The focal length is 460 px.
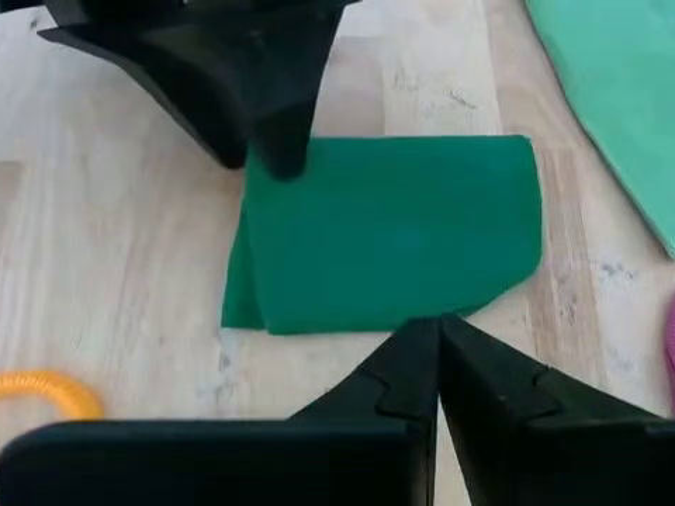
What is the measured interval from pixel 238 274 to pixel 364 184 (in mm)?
56

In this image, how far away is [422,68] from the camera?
0.19 metres

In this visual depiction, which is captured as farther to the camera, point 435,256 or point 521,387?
point 435,256

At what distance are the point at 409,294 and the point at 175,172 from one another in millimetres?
101

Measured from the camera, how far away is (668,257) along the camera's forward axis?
5.96 inches

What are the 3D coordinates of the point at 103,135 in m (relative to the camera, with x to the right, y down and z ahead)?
(-0.093, -0.047, 0.191)

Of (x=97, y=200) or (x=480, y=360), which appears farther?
(x=97, y=200)

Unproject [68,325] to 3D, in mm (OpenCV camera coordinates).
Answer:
(-92, 25, 164)

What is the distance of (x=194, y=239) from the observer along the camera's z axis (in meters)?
0.17

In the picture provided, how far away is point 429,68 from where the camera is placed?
0.19m

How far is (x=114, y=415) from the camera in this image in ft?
0.50

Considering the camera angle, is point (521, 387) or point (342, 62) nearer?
point (521, 387)

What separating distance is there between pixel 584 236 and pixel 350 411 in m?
0.13

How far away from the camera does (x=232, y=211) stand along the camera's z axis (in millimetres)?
174

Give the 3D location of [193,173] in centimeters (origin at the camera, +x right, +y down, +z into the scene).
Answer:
(-5.5, -3.0, 18.1)

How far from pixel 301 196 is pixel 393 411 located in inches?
4.72

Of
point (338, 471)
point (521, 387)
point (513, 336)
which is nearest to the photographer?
point (338, 471)

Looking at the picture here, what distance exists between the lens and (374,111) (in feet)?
0.60

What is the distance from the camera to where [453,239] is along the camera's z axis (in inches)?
6.44

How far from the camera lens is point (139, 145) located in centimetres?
18.8

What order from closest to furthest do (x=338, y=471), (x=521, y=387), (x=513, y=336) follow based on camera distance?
(x=338, y=471) < (x=521, y=387) < (x=513, y=336)

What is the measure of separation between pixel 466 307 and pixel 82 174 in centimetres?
15.4
